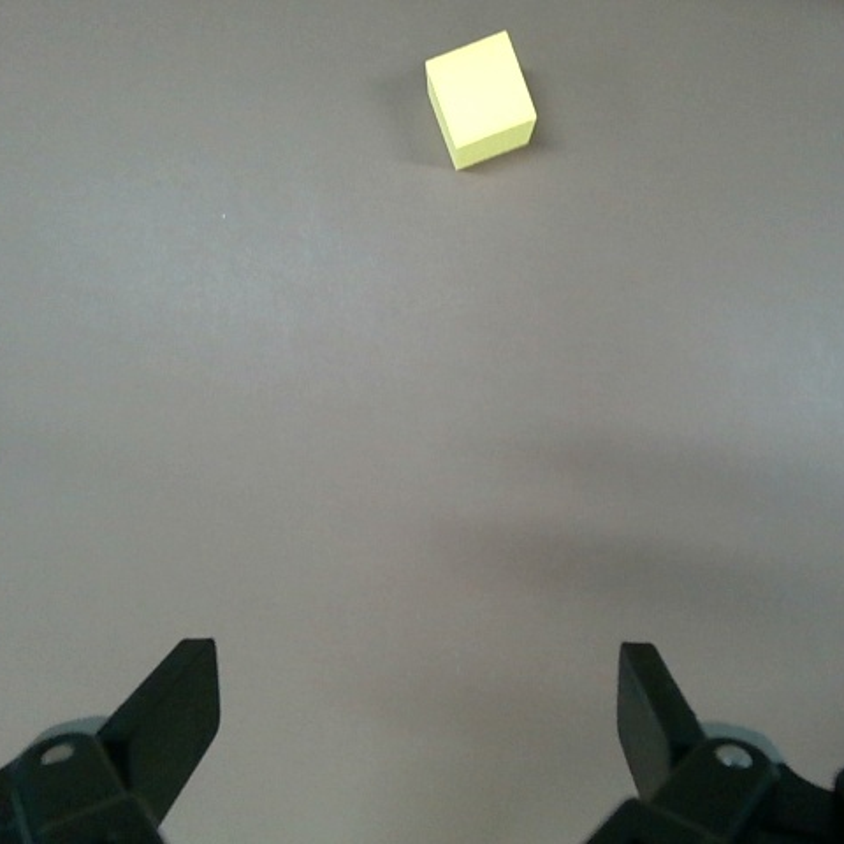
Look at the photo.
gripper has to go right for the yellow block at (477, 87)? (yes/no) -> yes
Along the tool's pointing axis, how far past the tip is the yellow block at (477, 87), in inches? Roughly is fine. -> 13 inches
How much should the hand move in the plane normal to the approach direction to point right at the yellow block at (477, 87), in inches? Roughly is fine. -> right 1 inch, up 11 inches
